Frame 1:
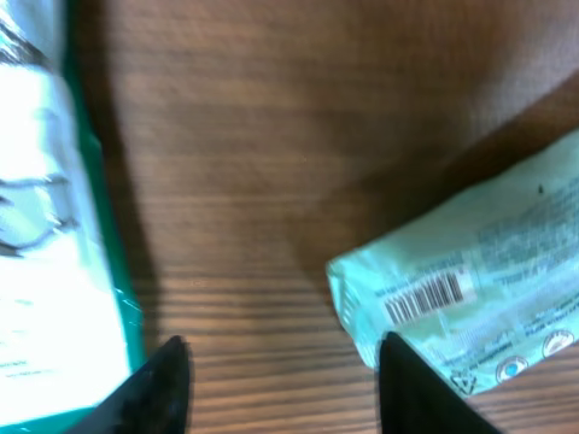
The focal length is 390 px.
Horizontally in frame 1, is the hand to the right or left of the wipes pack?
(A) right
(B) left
(A)
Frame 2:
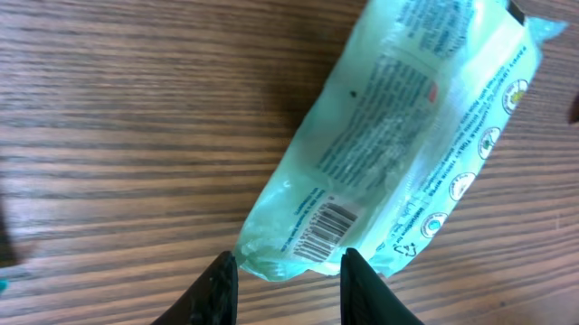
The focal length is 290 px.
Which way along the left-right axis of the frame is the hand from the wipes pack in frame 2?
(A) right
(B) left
(B)
